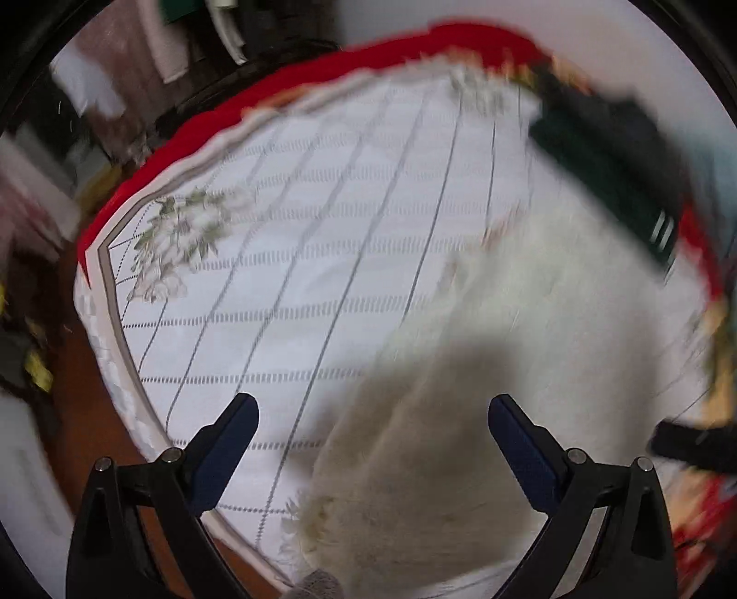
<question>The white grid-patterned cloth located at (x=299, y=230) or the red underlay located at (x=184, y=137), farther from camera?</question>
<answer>The red underlay.</answer>
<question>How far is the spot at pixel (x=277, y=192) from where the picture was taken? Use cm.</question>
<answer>29.4 cm.</answer>
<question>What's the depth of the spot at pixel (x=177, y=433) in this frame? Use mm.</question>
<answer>206 mm.</answer>
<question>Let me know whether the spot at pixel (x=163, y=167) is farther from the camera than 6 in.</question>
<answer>Yes.</answer>
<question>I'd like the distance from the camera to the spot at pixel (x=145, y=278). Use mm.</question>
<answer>251 mm.</answer>
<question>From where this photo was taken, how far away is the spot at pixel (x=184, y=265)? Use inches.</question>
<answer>10.2 in.</answer>
